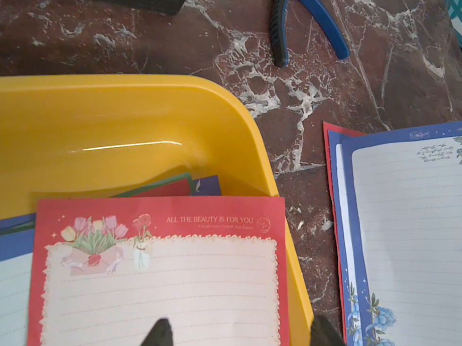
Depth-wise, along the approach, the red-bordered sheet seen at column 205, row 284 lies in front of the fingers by 104 mm.
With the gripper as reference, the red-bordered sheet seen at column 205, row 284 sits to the left.
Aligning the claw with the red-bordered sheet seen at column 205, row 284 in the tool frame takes 26 mm left and 101 mm down.
